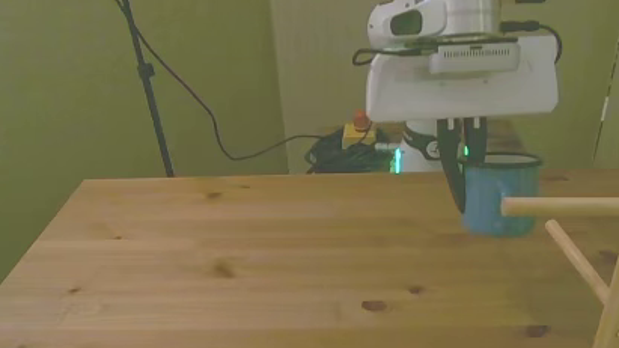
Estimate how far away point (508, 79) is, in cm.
60.5
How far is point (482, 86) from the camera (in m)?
0.605
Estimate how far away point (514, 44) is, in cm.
60.1
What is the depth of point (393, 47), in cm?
58.6
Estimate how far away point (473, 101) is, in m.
0.606
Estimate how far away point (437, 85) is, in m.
0.602
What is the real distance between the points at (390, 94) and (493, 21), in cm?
12.1
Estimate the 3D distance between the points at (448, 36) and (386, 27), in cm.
6.2
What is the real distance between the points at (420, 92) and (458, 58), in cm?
5.1
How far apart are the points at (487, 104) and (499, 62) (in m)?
0.044
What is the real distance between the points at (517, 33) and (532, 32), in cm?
1.6
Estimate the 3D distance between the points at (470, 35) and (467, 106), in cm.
7.0
